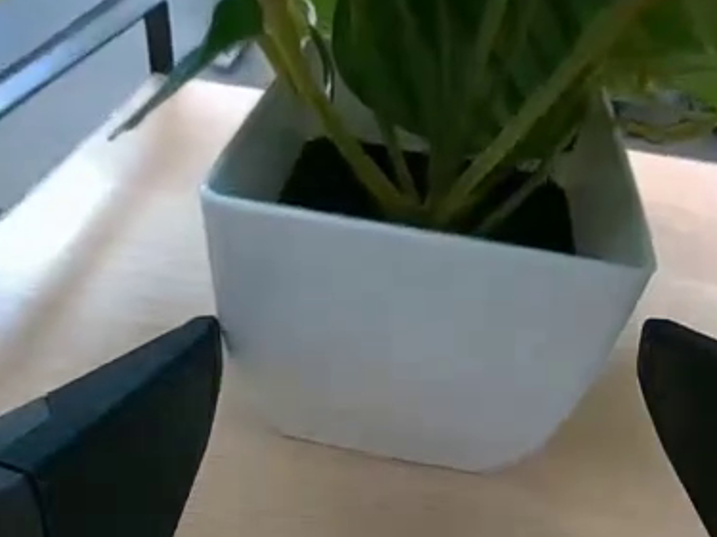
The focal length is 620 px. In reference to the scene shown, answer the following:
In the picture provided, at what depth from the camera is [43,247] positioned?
0.593ft

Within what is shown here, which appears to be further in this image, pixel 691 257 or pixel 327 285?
pixel 691 257

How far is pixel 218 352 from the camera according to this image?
10.6 cm

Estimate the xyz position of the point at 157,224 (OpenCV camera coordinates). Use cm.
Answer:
(-6.1, -1.4, 19.2)

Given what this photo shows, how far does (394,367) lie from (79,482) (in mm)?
58

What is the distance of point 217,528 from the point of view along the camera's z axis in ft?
0.406

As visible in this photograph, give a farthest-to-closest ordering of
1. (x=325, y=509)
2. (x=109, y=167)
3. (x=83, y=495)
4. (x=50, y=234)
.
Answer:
1. (x=109, y=167)
2. (x=50, y=234)
3. (x=325, y=509)
4. (x=83, y=495)

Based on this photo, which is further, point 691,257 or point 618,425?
point 691,257

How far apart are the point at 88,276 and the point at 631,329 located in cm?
15.0

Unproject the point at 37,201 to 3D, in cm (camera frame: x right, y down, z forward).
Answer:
(-9.9, -2.1, 19.7)

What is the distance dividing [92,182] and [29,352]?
72 millimetres

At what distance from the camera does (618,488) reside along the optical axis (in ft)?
0.440

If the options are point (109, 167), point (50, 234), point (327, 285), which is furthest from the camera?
point (109, 167)

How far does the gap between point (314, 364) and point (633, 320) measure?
0.104 m

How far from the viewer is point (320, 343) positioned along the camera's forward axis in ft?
0.365

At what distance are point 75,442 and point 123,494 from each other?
0.013 metres

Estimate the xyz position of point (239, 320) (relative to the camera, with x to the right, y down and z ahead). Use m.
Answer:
(-0.021, 0.009, 0.111)

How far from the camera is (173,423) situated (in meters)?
0.088

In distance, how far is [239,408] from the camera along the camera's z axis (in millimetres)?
144

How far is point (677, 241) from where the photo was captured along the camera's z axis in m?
0.203

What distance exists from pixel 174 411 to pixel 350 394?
0.041 meters

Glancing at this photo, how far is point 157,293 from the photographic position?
0.560ft

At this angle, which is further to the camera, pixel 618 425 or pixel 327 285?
pixel 618 425
